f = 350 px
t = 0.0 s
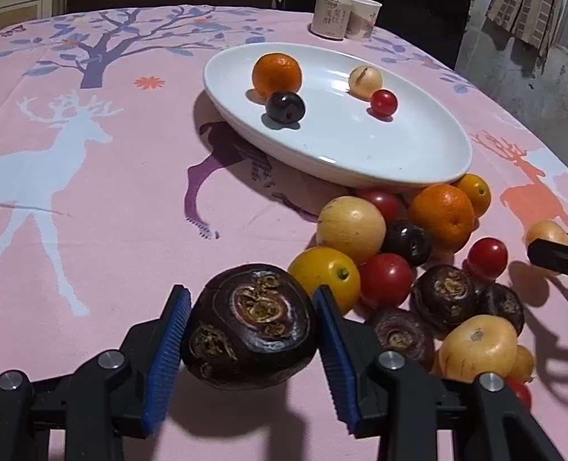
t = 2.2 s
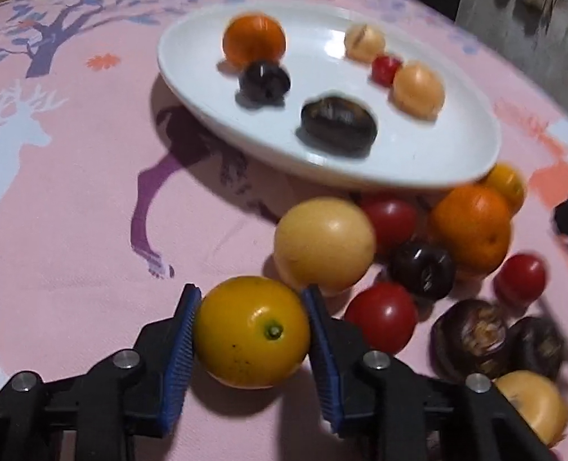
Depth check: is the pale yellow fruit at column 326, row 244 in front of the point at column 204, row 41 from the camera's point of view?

Yes

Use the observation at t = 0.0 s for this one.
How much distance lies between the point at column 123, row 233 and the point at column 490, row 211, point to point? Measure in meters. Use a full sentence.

As the crow flies, the point at column 123, row 233 to the point at column 490, row 211 is 0.300 m.

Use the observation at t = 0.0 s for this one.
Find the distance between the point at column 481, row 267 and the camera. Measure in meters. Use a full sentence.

The camera sees the point at column 481, row 267 at a depth of 0.205 m.

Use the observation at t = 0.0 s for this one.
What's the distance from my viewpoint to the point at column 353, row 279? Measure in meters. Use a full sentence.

Looking through the camera, the point at column 353, row 279 is about 0.156 m away.

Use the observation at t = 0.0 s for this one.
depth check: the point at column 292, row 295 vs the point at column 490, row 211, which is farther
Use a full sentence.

Measured from the camera, the farther of the point at column 292, row 295 and the point at column 490, row 211 is the point at column 490, row 211.

